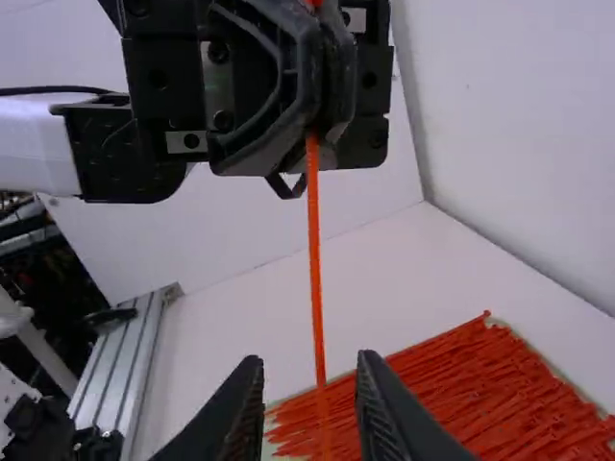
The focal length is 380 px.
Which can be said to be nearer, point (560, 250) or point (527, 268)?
point (560, 250)

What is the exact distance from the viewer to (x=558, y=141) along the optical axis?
19.94 inches

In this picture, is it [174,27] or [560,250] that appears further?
[560,250]

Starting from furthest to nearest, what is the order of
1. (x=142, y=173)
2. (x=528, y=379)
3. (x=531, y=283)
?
(x=531, y=283) → (x=528, y=379) → (x=142, y=173)

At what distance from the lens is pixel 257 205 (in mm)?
817

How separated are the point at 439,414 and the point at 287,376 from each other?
22.4 cm

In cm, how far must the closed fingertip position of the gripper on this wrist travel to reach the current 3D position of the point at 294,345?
54.2

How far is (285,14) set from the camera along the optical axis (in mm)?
90

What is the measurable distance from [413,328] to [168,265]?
53.8 centimetres

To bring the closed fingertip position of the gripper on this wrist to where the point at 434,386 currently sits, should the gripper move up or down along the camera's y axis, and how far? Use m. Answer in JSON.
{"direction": "down", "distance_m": 0.155}

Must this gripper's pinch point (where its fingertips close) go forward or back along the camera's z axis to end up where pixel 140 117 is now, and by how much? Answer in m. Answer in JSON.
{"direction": "forward", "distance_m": 0.051}

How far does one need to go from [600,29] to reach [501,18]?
154 millimetres

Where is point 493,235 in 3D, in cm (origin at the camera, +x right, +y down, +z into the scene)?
(35.9, 0.2, 73.0)

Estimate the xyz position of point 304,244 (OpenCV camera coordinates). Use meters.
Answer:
(-0.011, 0.022, 0.876)

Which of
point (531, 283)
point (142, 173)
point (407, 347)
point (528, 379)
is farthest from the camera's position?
point (531, 283)

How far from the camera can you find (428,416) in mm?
62

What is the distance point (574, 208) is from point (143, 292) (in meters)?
0.822

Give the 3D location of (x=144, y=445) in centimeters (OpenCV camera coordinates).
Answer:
(-23.3, 29.8, 52.9)

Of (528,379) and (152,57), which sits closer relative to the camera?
(152,57)

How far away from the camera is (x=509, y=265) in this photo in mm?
635

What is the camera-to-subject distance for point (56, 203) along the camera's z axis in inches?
28.62

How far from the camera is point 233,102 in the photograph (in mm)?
128

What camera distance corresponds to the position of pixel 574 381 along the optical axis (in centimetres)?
42.6

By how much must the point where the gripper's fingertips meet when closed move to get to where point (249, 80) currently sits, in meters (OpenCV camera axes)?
(-0.020, -0.085, 0.028)

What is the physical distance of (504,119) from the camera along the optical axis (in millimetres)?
593

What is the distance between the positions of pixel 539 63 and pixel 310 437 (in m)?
0.565

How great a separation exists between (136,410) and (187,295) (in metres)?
0.324
